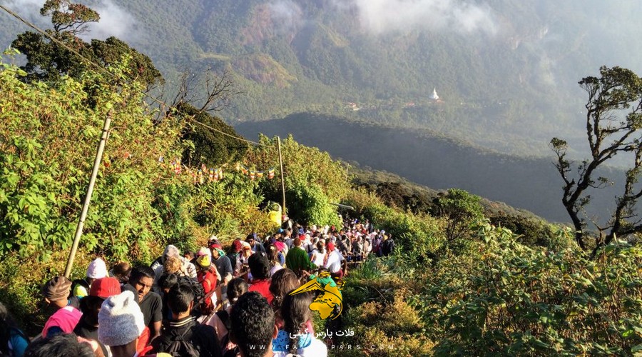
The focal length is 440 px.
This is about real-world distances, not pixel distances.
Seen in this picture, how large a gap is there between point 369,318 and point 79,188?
5.12 m

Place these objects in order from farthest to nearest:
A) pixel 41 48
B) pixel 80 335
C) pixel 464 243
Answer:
pixel 41 48 > pixel 464 243 > pixel 80 335

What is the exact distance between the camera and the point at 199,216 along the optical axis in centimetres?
1196

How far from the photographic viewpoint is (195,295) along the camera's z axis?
408cm

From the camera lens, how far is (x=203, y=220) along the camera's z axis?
39.1 ft

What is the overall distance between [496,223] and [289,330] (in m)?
27.7

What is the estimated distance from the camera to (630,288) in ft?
11.8

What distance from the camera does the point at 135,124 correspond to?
26.8 feet

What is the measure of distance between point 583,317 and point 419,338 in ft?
9.98

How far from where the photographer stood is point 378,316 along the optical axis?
7422 mm

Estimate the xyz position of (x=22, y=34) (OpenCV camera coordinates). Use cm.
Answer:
(-1534, -738, 2255)

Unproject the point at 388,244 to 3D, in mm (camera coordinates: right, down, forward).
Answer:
(2275, 2227, 14812)

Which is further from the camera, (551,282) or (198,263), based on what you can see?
(198,263)

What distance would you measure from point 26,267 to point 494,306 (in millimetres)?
5891

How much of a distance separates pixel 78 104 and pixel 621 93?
1463 cm

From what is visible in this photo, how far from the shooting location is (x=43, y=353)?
7.27 ft

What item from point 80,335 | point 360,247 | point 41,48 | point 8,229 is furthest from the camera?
point 41,48

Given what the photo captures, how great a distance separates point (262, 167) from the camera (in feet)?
74.7

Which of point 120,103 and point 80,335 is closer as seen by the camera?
point 80,335

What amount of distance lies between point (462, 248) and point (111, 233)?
12.4m

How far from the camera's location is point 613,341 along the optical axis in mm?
3406

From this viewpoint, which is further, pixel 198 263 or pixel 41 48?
pixel 41 48

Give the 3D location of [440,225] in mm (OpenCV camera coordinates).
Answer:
(5905, 2309, 21688)
